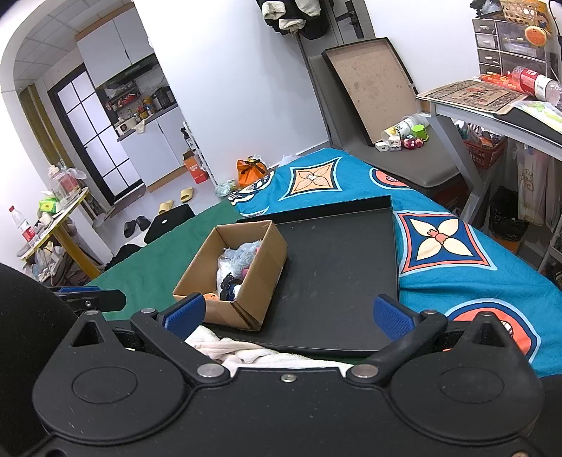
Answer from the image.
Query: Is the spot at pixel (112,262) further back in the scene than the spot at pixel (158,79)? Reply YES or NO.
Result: NO
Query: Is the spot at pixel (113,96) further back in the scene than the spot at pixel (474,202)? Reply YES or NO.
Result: YES
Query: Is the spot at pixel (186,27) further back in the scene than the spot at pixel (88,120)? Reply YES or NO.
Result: NO
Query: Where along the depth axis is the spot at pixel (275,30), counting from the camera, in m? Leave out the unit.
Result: 1.19
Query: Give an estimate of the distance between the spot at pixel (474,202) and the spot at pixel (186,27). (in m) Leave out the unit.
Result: 1.66
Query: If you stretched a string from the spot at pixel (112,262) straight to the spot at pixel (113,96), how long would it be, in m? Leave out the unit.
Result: 2.06
